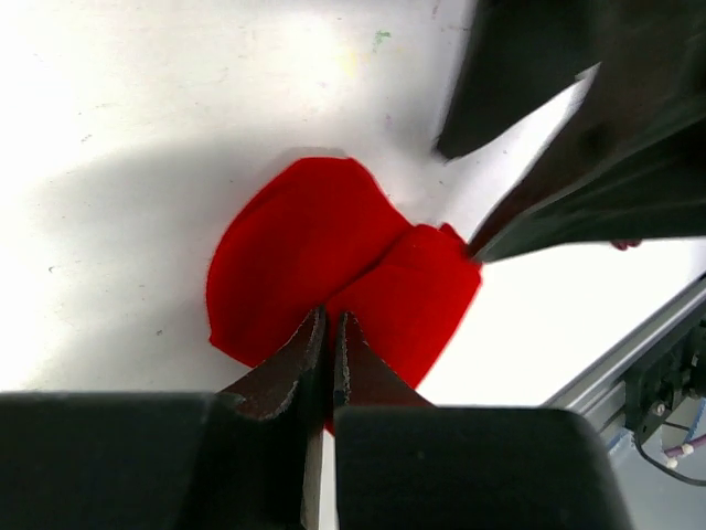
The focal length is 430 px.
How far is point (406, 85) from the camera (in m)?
0.171
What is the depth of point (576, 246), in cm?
25.9
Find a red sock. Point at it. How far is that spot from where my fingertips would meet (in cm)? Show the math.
Where the fingertips would meet: pixel (334, 319), depth: about 14.9 cm
Red sock: pixel (320, 225), depth: about 15.0 cm
Ahead = object depth - fingertip depth = 15.0 - 14.9 = 0.1 cm
Right of the fingertips: about -0.5 cm
Down from the fingertips: about -3.2 cm
Distance = sqrt(ahead^2 + right^2 + down^2) = sqrt(0.1^2 + (-0.5)^2 + (-3.2)^2) = 3.2 cm
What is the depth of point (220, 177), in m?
0.138
